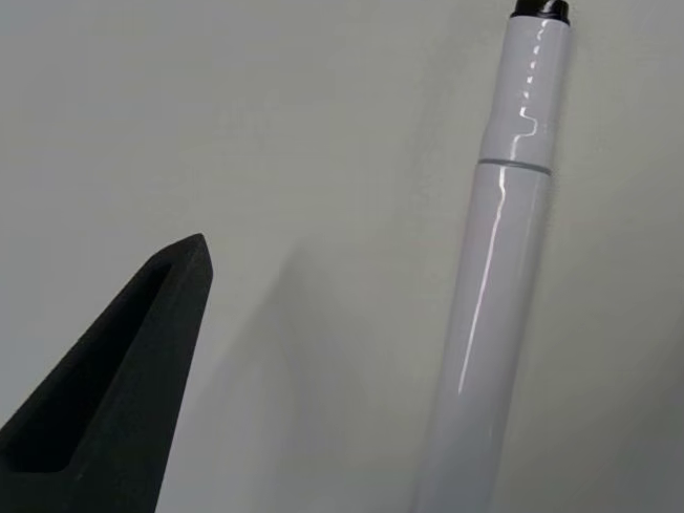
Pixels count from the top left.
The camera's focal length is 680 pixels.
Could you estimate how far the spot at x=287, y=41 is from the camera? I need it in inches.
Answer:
6.7 in.
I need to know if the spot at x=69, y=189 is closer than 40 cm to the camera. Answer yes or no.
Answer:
Yes
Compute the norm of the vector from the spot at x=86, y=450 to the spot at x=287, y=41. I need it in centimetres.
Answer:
It comes to 11.8 cm.
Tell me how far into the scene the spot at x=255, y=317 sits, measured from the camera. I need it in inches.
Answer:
It's roughly 6.5 in from the lens.
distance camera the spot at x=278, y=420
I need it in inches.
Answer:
6.4 in.
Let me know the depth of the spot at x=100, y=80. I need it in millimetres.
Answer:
Approximately 181 mm.
